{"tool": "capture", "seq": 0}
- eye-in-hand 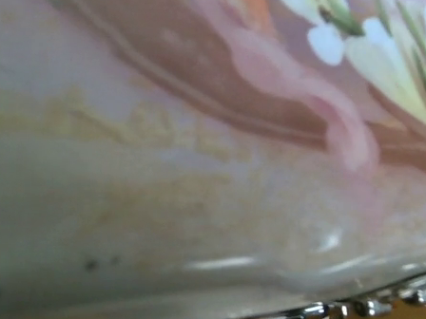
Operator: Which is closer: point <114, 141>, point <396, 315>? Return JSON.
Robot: {"estimate": "point <114, 141>"}
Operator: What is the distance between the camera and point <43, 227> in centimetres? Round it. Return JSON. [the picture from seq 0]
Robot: {"estimate_cm": 4}
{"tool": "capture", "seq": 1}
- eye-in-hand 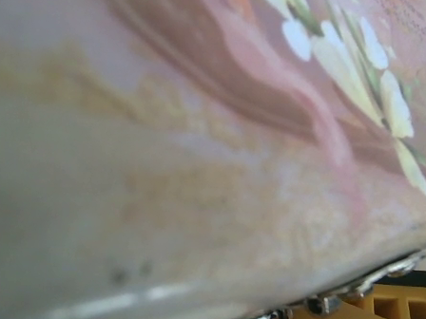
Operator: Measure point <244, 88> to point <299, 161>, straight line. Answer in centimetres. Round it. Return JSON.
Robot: {"estimate_cm": 2}
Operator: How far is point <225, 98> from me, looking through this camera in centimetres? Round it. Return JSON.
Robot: {"estimate_cm": 7}
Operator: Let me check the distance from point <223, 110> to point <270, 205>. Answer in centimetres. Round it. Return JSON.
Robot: {"estimate_cm": 2}
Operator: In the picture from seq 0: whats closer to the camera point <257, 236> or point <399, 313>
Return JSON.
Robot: {"estimate": "point <257, 236>"}
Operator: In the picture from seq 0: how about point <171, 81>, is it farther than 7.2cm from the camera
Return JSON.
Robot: {"estimate": false}
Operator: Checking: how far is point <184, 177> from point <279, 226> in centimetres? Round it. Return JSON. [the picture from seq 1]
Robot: {"estimate_cm": 2}
